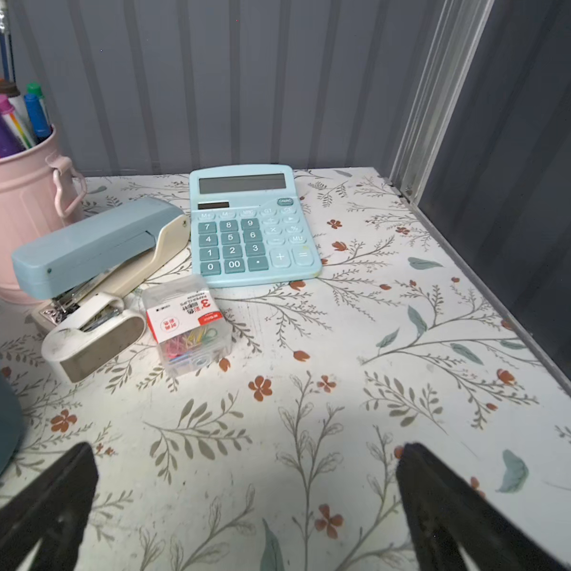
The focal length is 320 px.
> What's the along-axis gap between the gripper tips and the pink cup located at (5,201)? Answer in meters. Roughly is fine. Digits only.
0.16
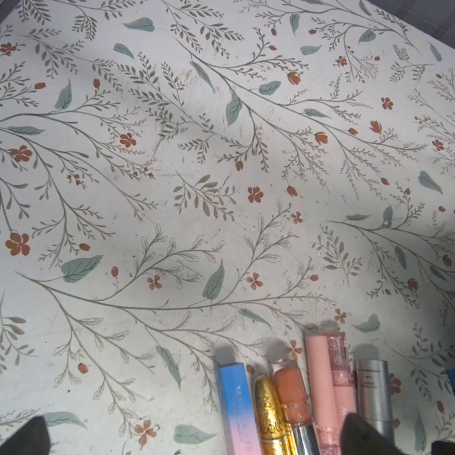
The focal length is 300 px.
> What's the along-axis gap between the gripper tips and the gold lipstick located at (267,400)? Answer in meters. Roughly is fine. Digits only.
0.09
